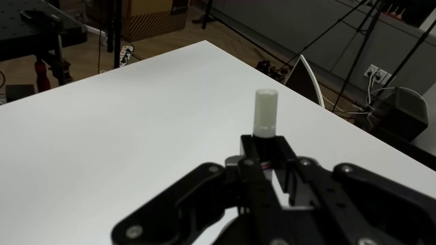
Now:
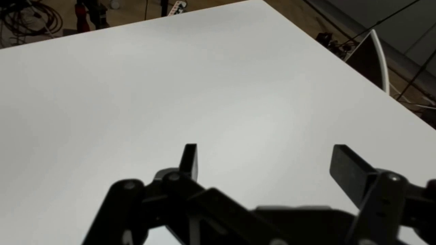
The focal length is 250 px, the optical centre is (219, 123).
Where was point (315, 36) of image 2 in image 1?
[256, 65]
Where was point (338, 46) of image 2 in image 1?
[276, 71]
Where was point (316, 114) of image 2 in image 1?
hidden
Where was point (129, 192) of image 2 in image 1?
on the gripper
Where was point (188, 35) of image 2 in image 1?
[150, 79]
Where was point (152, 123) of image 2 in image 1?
[134, 159]
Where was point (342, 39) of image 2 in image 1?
[278, 65]
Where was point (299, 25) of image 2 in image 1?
[240, 56]
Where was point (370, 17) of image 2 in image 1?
[297, 44]
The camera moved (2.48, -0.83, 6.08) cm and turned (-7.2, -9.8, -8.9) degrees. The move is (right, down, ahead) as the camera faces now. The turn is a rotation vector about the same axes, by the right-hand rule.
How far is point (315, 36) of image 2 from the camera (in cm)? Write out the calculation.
Same point in image 1: (256, 65)
Lens distortion: small
Corrected for the turn = (256, 65) rotated by (7.2, 9.8, 8.9) degrees = (316, 38)
Disparity in y = 38 - 36 = 2 px, too small to triangulate
Estimated depth ≈ 223.9 cm
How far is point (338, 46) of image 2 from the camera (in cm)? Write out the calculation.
Same point in image 1: (276, 71)
Lens distortion: small
Corrected for the turn = (276, 71) rotated by (7.2, 9.8, 8.9) degrees = (337, 47)
Disparity in x = 337 - 338 = -1 px, too small to triangulate
Estimated depth ≈ 211.8 cm
